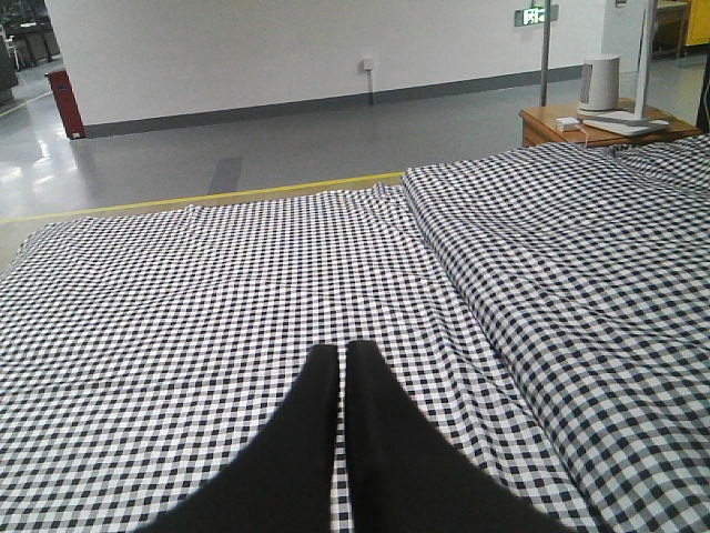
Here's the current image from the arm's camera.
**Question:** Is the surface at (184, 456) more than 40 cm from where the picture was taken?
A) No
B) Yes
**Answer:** B

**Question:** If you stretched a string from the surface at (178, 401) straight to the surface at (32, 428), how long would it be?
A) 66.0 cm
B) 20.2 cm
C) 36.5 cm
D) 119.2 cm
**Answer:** B

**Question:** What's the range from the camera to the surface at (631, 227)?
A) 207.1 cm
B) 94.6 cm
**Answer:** B

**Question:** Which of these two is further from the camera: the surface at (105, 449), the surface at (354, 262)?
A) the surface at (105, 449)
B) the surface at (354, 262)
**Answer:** B

